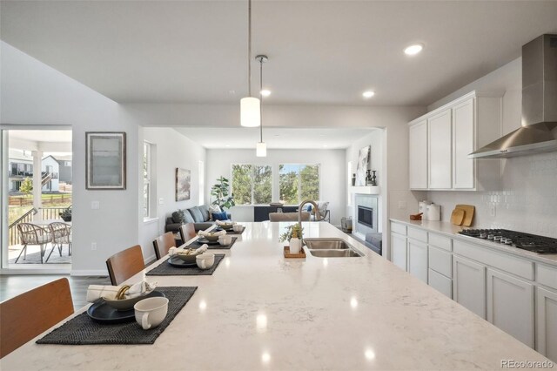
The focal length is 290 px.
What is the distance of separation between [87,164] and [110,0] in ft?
9.93

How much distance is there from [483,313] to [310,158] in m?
7.76

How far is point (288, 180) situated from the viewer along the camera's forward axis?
32.3ft

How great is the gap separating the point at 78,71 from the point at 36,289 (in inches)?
111

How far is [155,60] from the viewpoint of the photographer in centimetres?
280

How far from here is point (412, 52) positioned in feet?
8.48

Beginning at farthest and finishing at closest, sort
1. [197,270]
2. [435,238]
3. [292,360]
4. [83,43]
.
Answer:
[435,238], [83,43], [197,270], [292,360]

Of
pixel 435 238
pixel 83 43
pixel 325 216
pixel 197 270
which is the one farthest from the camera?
pixel 325 216

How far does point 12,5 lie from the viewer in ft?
6.37

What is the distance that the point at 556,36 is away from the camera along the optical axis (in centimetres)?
231

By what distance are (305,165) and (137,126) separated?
6393 mm

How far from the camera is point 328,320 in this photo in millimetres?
996

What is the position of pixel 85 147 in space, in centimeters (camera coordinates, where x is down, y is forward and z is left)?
(-56, 426, 285)

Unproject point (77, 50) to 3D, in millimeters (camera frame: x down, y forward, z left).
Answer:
(-1214, 2582, 1808)

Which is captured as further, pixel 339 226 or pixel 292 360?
pixel 339 226

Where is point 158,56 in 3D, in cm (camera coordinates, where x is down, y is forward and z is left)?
(-121, 271, 112)

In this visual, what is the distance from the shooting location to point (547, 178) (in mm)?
2408

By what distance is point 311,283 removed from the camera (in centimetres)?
139

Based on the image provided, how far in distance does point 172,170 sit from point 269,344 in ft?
19.9

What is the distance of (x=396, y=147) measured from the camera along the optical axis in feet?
14.1

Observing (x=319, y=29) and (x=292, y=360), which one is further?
(x=319, y=29)

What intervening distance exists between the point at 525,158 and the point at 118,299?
330 cm

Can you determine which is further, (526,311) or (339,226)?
(339,226)
